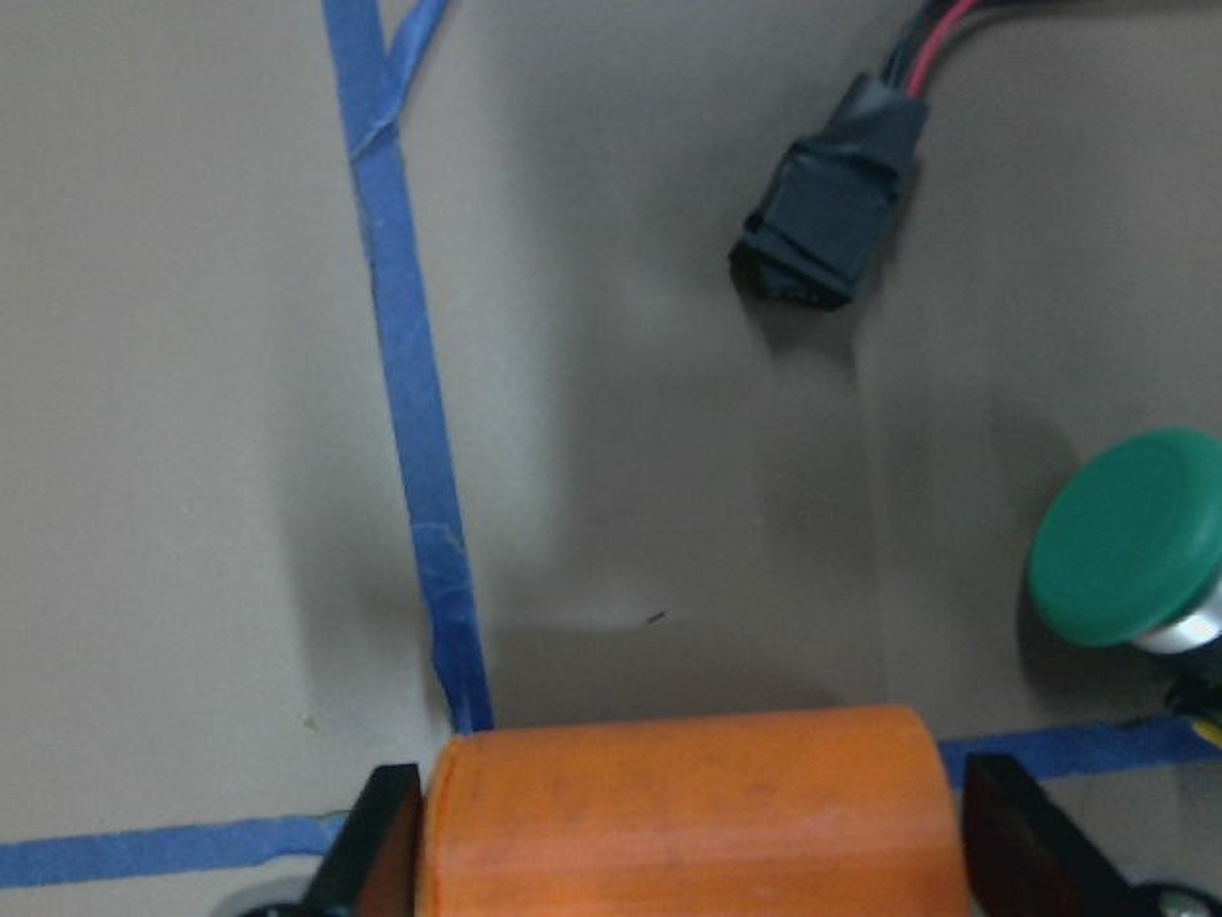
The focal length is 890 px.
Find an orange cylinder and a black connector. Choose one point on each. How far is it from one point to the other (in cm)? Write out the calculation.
Orange cylinder: at (774, 812), depth ~ 13.0 cm
Black connector: at (812, 234), depth ~ 14.4 cm
Gap across the image ~ 8.9 cm
Depth gap = 14.4 - 13.0 = 1.4 cm
Straight-line distance = sqrt(gap across the image**2 + depth gap**2) = sqrt(8.9**2 + 1.4**2) = 9.0 cm
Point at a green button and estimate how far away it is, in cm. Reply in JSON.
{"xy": [1127, 553], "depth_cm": 13.6}
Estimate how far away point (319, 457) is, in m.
0.17
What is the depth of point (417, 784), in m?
0.14
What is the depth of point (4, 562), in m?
0.17
